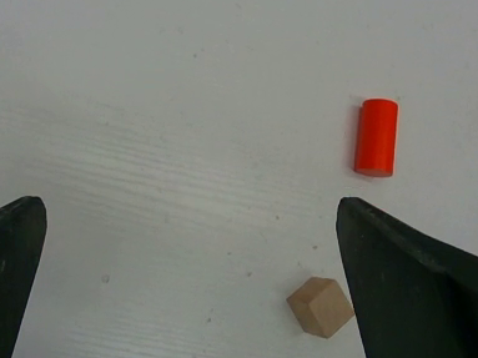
From the camera's view, which side of the gripper, right or left, is the same side the plain brown block at (322,309) is on?
Answer:
right
If paint floods the photo upward from the bottom, does the red cylinder at (375,155) stay clear of it longer than the plain brown block at (322,309)?
Answer:
yes
If this photo were flipped upside down, would the red cylinder at (375,155) appear below the plain brown block at (322,309)?
Answer:
yes
